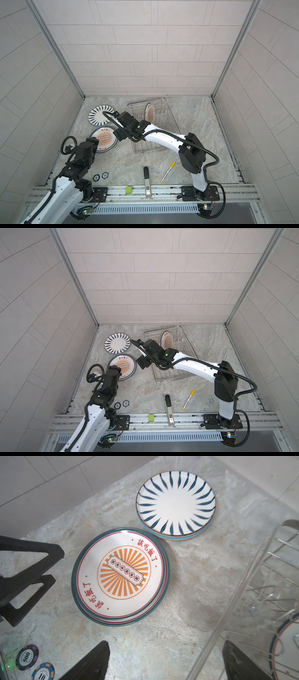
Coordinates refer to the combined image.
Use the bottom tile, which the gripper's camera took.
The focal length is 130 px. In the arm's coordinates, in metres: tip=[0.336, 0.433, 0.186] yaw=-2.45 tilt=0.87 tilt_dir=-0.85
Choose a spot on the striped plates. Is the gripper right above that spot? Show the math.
Striped plates: at (176, 503)
Going straight down, the gripper lands at: (163, 639)
Offset right in the picture ≈ 0.037 m
Offset up in the picture ≈ 0.307 m
Picture right, in the arm's axes = (cos(yaw), sin(yaw)) = (cos(-2.45), sin(-2.45)) = (-0.770, -0.638)
Picture up, in the arm's axes = (-sin(yaw), cos(yaw)) = (0.638, -0.770)
Move = offset right × picture right + offset up × picture up = 0.037 × (-0.770, -0.638) + 0.307 × (0.638, -0.770) = (0.167, -0.260) m
Goal = tip + move = (0.336, 0.433) + (0.167, -0.260) = (0.503, 0.173) m
Length of the move = √(0.167² + (-0.260)²) = 0.309 m
Lined up (within 0.02 m)? 0.309 ≥ 0.02, so no
